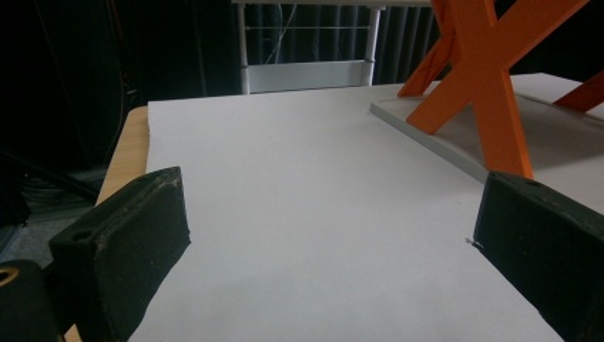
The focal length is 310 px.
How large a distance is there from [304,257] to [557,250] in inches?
5.00

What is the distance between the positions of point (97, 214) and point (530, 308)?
0.188 metres

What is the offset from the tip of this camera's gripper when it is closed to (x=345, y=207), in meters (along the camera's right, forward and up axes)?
(0.021, 0.107, -0.018)

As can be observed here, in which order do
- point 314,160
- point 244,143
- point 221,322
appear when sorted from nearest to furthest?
1. point 221,322
2. point 314,160
3. point 244,143

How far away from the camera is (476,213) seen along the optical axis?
218 mm

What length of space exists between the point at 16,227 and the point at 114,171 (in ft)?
3.826

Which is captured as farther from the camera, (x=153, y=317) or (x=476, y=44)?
(x=476, y=44)

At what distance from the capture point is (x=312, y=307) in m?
0.151

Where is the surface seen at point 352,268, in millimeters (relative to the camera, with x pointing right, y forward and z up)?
(28, 172, -54)

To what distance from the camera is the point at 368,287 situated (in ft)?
0.528

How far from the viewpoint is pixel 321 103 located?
42.1 cm

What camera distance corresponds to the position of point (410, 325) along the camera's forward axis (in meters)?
0.143

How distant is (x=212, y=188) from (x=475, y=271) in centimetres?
18.3

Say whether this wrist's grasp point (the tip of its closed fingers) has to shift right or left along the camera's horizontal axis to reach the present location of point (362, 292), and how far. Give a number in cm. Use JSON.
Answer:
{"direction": "right", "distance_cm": 2.1}

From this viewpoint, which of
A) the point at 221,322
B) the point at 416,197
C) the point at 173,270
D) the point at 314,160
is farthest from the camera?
the point at 314,160

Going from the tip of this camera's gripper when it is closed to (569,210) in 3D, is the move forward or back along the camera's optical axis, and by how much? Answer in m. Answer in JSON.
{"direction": "back", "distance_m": 0.044}

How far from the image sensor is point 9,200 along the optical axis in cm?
104.9

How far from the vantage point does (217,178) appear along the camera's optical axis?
25.1cm

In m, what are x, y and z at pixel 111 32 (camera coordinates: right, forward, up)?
(-0.722, 1.162, 0.528)

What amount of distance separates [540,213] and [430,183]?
18.5cm

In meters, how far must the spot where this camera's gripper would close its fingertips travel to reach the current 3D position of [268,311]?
0.074

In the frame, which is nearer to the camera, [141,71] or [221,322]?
[221,322]

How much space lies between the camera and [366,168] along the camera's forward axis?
0.269m

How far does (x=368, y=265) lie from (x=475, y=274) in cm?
5.9

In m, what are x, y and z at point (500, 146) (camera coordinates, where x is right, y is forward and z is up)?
(0.150, 0.232, 0.019)

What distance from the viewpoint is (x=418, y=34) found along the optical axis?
2.059 metres

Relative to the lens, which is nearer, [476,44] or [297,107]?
[476,44]
